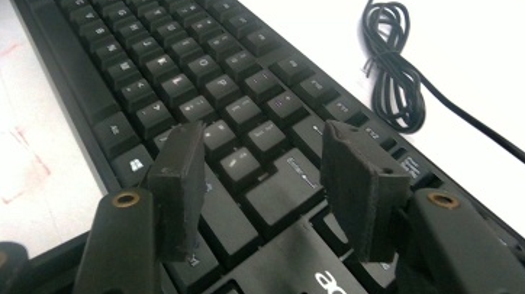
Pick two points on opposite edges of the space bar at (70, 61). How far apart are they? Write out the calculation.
Actual size ≈ 1.6 cm
Edges: (61, 67), (86, 53)
Size in pixels = √((86 − 61)² + (67 − 53)²) = 29 px
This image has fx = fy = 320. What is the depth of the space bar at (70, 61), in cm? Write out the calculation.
Depth = focal length × actual size ÷ size in pixels = 320 × 1.6 ÷ 29 = 17.7 cm
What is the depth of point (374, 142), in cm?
8.3
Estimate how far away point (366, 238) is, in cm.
7.5
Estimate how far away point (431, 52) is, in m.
0.22
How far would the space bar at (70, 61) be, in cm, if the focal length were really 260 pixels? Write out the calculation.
Depth = focal length × actual size ÷ size in pixels = 260 × 1.6 ÷ 29 = 14.3 cm
